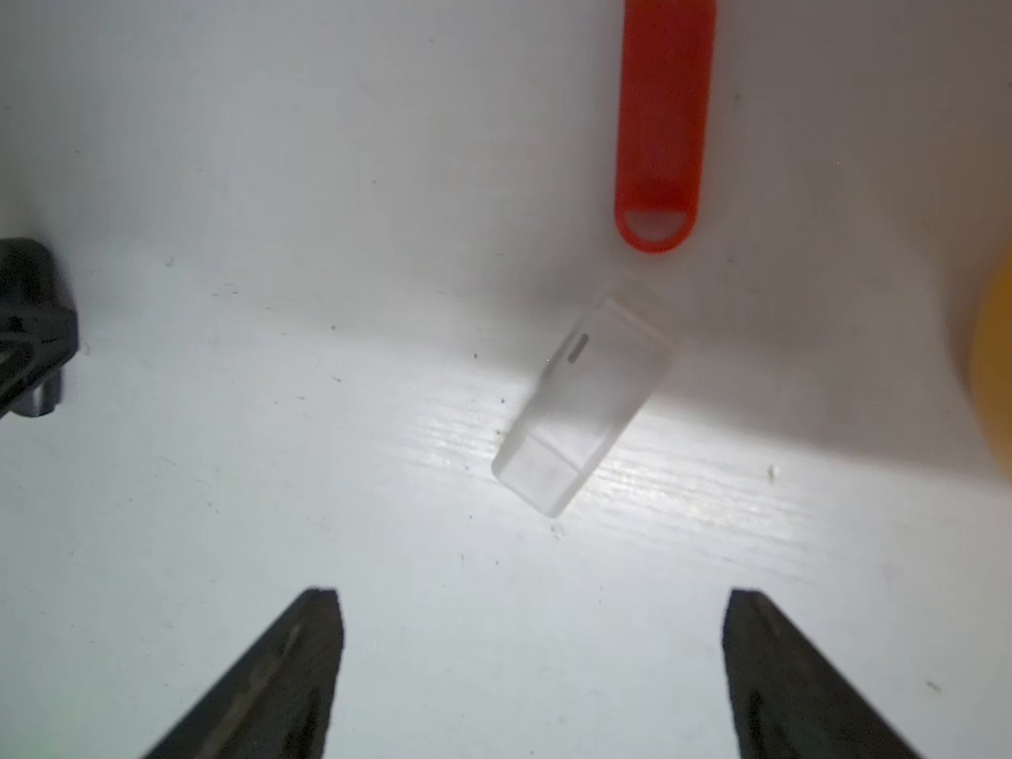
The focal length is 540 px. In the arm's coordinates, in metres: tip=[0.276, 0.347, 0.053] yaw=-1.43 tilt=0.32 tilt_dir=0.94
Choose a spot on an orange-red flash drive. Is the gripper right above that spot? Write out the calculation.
Orange-red flash drive: pixel (663, 63)
Going straight down, the gripper lands at: (558, 488)
Error right in the picture ≈ 0.020 m
Error up in the picture ≈ 0.090 m
Picture right, in the arm's axes = (cos(yaw), sin(yaw)) = (cos(-1.43), sin(-1.43)) = (0.140, -0.990)
Picture up, in the arm's axes = (-sin(yaw), cos(yaw)) = (0.990, 0.140)
Move = error right * picture right + error up * picture up = 0.020 * (0.140, -0.990) + 0.090 * (0.990, 0.140) = (0.092, -0.007) m
Target = tip + move = (0.276, 0.347) + (0.092, -0.007) = (0.368, 0.340) m
Length of the move = sqrt(0.092^2 + (-0.007)^2) = 0.092 m
Lined up (within 0.02 m)? 0.092 >= 0.02, so no
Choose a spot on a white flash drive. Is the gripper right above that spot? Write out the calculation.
White flash drive: pixel (580, 409)
Going straight down, the gripper lands at: (558, 488)
Error right in the picture ≈ 0.005 m
Error up in the picture ≈ 0.021 m
Picture right, in the arm's axes = (cos(yaw), sin(yaw)) = (cos(-1.43), sin(-1.43)) = (0.140, -0.990)
Picture up, in the arm's axes = (-sin(yaw), cos(yaw)) = (0.990, 0.140)
Move = error right * picture right + error up * picture up = 0.005 * (0.140, -0.990) + 0.021 * (0.990, 0.140) = (0.021, -0.002) m
Target = tip + move = (0.276, 0.347) + (0.021, -0.002) = (0.297, 0.345) m
Length of the move = sqrt(0.021^2 + (-0.002)^2) = 0.021 m
Lined up (within 0.02 m)? 0.021 >= 0.02, so no
